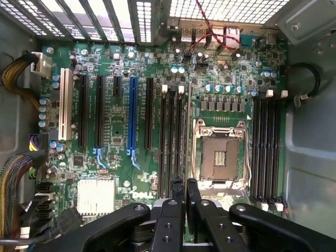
- Width across the finned silver heat sink at pixel (95, 197), please.
- 4.4 cm
